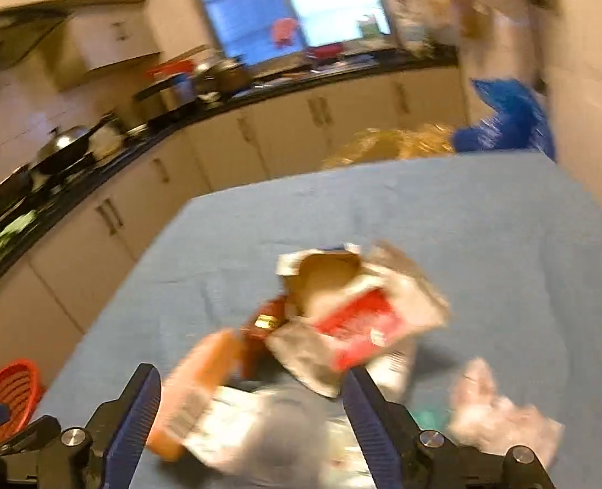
Prompt: Which is the more faraway one, the spot at pixel (x=285, y=138) or the spot at pixel (x=263, y=212)?
Response: the spot at pixel (x=285, y=138)

Prompt: Find the distance between the spot at pixel (x=477, y=427) and the camera.
Response: 15.5 cm

Prompt: Guess how far the spot at pixel (x=159, y=105) is from the lens.
Response: 158.3 cm

Prompt: How far off is the spot at pixel (x=497, y=165) from the spot at pixel (x=477, y=427)?
Response: 45.4 cm

